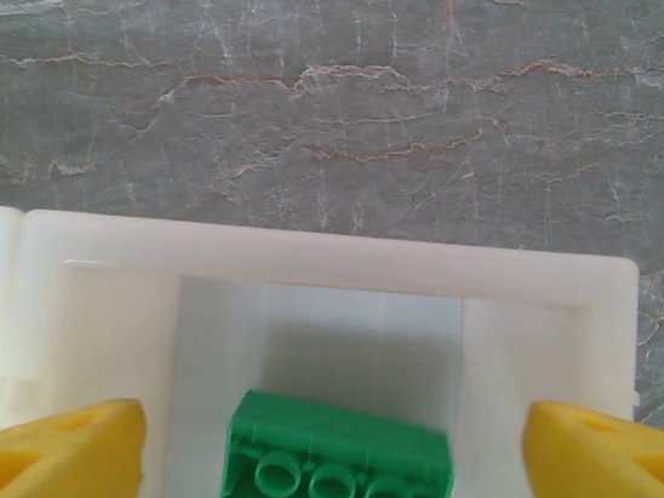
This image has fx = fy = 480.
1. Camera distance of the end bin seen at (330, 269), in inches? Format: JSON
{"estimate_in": 3.6}
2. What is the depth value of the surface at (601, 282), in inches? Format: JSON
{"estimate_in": 3.6}
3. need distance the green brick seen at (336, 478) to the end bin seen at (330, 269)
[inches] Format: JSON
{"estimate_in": 2.7}
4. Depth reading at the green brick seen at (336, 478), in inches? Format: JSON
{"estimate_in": 5.0}
